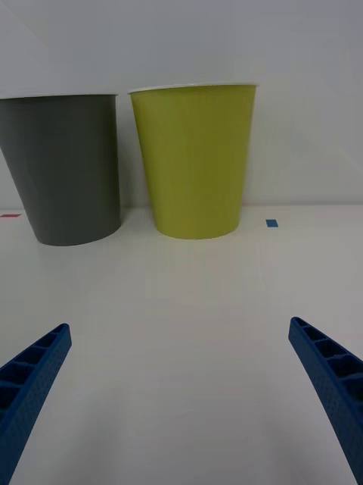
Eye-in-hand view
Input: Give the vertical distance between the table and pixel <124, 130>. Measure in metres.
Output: 0.166
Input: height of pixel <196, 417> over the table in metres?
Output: 0.000
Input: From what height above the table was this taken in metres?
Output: 0.207
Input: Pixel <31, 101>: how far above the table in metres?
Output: 0.221
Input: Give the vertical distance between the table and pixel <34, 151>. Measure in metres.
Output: 0.158
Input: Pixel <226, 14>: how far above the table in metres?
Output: 0.339
